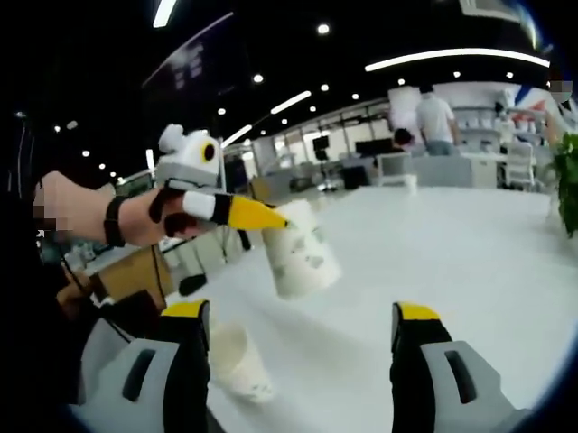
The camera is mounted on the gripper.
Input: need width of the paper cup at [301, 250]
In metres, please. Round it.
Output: 0.06 metres
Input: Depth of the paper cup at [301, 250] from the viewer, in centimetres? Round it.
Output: 17 centimetres
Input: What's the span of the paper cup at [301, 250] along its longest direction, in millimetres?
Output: 82 millimetres
